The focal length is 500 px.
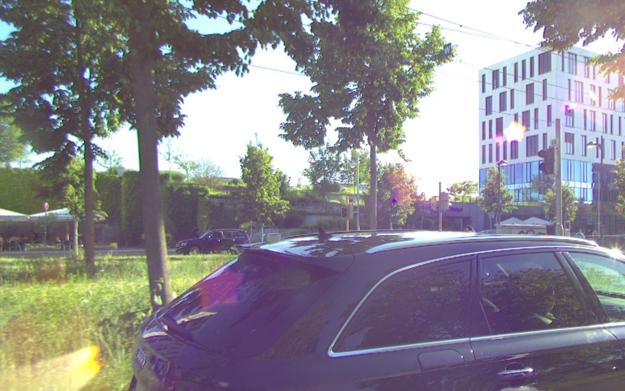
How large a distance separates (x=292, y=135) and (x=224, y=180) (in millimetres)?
37427

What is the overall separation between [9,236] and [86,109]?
1140 inches

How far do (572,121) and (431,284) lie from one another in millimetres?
72318

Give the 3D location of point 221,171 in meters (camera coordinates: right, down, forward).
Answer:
(-9.03, -2.25, 50.51)

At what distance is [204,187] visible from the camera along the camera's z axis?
48452mm

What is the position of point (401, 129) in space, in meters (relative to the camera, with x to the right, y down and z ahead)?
(3.85, -2.74, 21.39)

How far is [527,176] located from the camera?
218ft

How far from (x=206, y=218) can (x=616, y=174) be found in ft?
106

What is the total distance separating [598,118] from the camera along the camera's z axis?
67.8 metres

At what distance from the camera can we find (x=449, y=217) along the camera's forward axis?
71842mm

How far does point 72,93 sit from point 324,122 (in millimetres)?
8550

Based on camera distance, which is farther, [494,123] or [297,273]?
[494,123]

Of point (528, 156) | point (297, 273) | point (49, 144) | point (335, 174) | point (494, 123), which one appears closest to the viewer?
point (297, 273)

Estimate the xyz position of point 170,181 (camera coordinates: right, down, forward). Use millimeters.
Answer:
(-13169, -1175, 47367)

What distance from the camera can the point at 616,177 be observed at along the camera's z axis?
29839 mm

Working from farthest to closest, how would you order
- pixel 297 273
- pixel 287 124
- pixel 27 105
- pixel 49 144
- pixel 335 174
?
pixel 335 174
pixel 287 124
pixel 49 144
pixel 27 105
pixel 297 273

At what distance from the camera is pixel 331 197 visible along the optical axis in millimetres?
58773

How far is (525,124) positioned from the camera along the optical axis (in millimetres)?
67201

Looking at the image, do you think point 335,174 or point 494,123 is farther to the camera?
point 494,123

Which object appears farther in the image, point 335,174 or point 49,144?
point 335,174

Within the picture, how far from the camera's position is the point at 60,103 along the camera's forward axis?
16459 mm

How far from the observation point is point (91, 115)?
1694cm

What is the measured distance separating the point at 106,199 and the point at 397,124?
121 feet
